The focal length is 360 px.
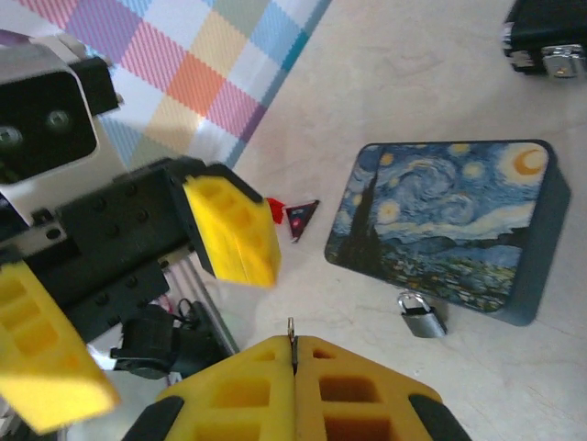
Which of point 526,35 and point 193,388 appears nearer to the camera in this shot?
point 193,388

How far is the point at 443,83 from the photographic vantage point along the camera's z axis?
0.42 metres

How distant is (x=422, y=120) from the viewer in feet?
1.40

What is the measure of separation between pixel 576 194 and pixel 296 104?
1.474 feet

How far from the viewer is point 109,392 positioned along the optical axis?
10.9 centimetres

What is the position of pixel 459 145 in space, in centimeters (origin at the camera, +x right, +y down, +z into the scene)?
(13.9, -6.2, 29.4)

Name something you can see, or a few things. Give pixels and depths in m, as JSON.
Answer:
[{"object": "starry box", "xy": [449, 225], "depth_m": 0.277}, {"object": "padlock", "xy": [422, 314], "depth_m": 0.316}, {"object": "pale table", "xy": [413, 73], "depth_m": 0.461}]

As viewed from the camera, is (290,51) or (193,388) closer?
(193,388)

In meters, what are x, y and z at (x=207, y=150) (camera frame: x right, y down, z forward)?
(-0.171, -0.150, 0.756)

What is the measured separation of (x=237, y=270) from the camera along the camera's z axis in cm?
17.1

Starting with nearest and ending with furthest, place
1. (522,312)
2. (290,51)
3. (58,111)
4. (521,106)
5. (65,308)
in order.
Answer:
(58,111)
(65,308)
(522,312)
(521,106)
(290,51)

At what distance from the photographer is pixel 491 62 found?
385 millimetres

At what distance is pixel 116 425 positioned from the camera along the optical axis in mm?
603

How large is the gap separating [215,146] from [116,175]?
0.60m

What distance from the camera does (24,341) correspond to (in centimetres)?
11.4

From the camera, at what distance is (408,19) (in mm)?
502

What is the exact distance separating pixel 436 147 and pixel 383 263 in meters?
0.11

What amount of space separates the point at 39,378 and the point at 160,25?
661 millimetres
